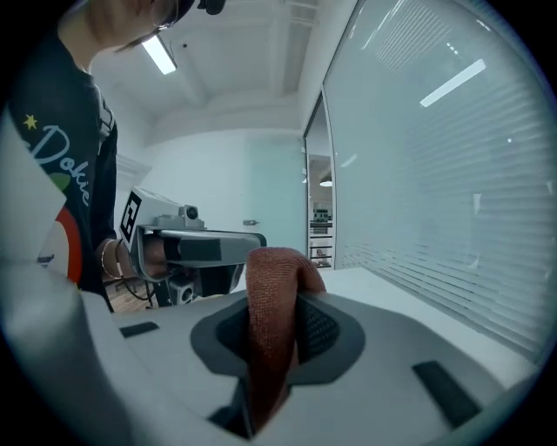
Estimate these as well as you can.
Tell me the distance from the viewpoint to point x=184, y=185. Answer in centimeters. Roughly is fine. 182 cm
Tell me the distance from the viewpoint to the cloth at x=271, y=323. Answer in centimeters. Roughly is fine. 7 cm
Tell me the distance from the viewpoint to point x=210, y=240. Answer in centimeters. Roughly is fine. 11 cm
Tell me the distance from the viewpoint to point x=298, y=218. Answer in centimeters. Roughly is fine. 189 cm
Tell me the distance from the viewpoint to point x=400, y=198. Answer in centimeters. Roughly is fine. 39 cm
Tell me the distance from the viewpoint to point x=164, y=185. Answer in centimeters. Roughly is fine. 181 cm
